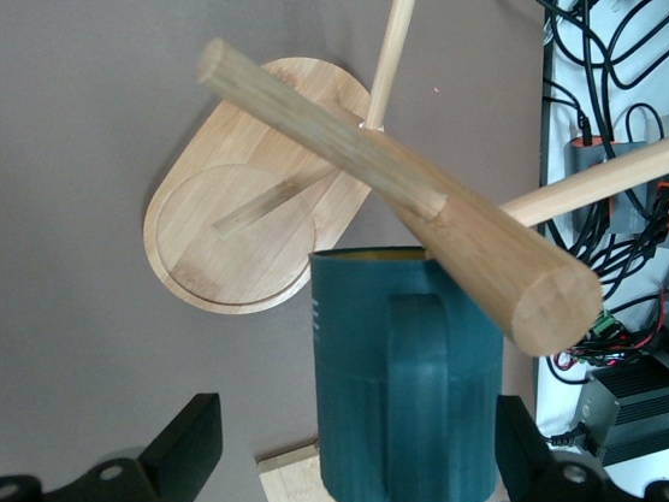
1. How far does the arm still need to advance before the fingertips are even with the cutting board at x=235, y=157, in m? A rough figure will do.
approx. 0.19 meters
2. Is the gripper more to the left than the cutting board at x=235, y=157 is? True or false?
false
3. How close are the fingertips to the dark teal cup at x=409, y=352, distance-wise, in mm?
approx. 43 millimeters
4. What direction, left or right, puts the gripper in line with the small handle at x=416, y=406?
right
